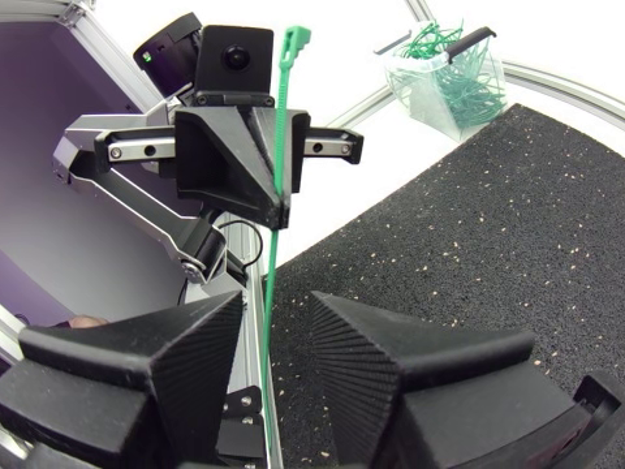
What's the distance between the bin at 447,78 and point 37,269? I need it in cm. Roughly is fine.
About 157 cm

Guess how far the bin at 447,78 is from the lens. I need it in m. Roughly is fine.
About 0.38 m

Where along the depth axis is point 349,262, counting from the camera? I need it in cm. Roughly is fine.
About 43 cm

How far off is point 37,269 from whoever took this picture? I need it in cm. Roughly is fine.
About 89 cm

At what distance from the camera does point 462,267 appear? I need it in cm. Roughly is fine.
About 32 cm

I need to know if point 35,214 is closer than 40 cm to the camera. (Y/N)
N

